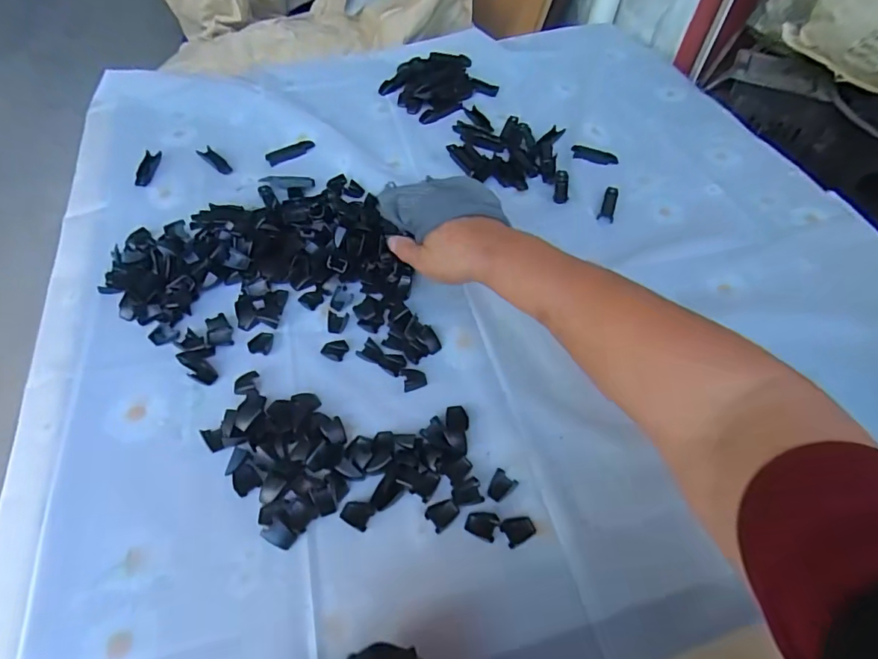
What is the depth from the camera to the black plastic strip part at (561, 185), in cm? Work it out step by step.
Opposite edges: (561, 170), (560, 204)
Physical size parallel to the image plane ≈ 4.2 cm
Apparent size = √((561 - 560)² + (204 - 170)²) = 34 px
Focal length ≈ 480 px
Depth = focal length × physical size / apparent size = 480 × 4.2 / 34 = 59.3 cm
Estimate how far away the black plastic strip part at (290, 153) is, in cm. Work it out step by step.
Opposite edges: (266, 160), (314, 143)
Physical size parallel to the image plane ≈ 6.8 cm
Apparent size = √((314 - 266)² + (160 - 143)²) = 51 px
Depth = focal length × physical size / apparent size = 480 × 6.8 / 51 = 64.0 cm
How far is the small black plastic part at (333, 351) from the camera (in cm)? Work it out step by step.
Opposite edges: (320, 351), (348, 350)
Physical size parallel to the image plane ≈ 2.7 cm
Apparent size = √((348 - 320)² + (351 - 350)²) = 28 px
Depth = focal length × physical size / apparent size = 480 × 2.7 / 28 = 46.3 cm
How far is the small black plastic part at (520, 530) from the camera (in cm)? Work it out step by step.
Opposite edges: (505, 535), (532, 521)
Physical size parallel to the image plane ≈ 2.3 cm
Apparent size = √((532 - 505)² + (535 - 521)²) = 30 px
Depth = focal length × physical size / apparent size = 480 × 2.3 / 30 = 36.8 cm
